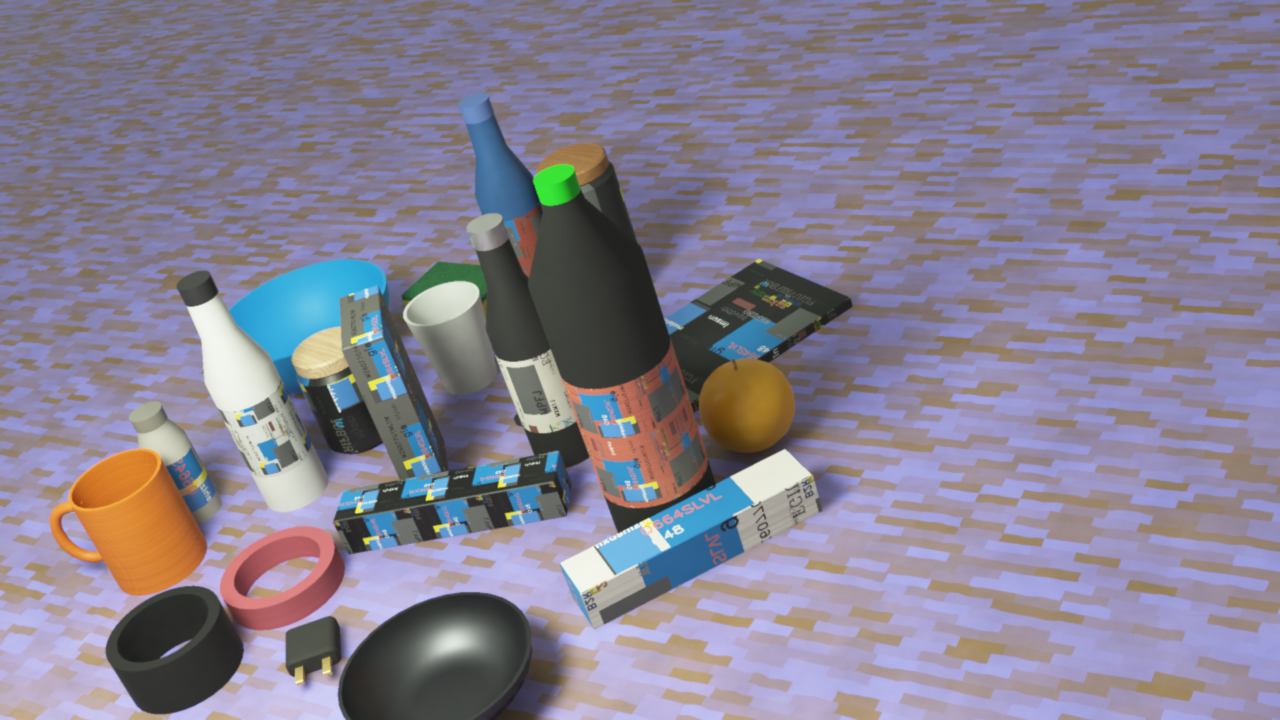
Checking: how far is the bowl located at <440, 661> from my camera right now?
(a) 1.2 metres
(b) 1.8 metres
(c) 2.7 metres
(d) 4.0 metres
a

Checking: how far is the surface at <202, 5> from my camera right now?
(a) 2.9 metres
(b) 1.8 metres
a

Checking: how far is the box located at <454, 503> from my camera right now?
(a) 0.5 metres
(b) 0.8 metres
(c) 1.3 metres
c

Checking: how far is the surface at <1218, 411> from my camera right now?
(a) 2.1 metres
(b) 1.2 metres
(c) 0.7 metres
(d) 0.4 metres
b

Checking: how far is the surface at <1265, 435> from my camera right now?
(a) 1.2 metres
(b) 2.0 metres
a

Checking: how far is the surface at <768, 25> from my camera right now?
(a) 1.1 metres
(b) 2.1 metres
b

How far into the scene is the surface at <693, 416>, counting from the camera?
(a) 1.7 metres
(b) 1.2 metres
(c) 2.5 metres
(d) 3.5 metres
b

